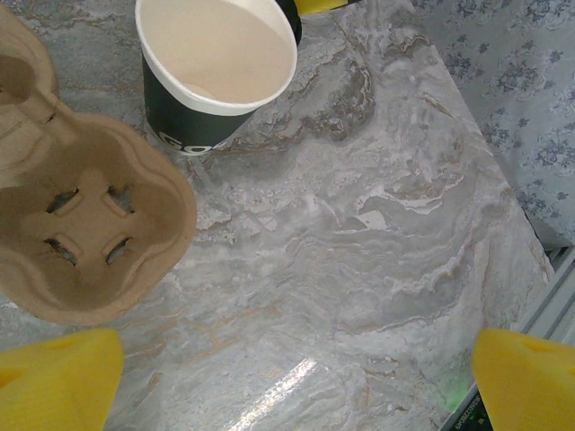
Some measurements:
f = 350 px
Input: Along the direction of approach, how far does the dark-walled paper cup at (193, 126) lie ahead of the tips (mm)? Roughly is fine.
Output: about 140 millimeters
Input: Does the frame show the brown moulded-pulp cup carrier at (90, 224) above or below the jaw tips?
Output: above
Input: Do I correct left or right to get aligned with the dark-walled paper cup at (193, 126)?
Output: left
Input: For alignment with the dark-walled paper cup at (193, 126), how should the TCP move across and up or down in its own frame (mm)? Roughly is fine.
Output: left: 61 millimeters, then up: 30 millimeters
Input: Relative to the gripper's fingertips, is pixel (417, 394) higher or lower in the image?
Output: lower
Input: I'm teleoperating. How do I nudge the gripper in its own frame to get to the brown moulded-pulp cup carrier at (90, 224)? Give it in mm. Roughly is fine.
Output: left: 133 millimeters, then down: 31 millimeters, then forward: 131 millimeters
